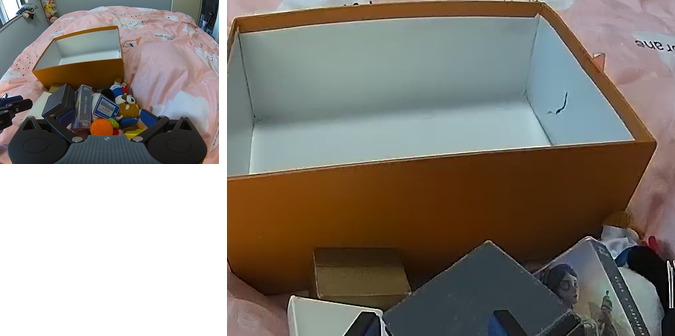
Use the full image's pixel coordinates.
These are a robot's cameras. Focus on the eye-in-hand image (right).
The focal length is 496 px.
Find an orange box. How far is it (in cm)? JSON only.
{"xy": [429, 220], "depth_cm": 32.4}
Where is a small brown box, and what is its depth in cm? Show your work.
Location: (359, 274)
Edge pixels: (313, 276), (408, 280)
Size in pixels = √((408 − 313)² + (280 − 276)²) = 95 px
Physical size ≈ 6.1 cm
Depth = focal length × physical size / size in pixels = 496 × 6.1 / 95 = 31.8 cm
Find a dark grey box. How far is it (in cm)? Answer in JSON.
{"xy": [475, 325], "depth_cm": 23.0}
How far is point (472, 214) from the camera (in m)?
0.33
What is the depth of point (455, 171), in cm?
29.8
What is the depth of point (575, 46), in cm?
40.1
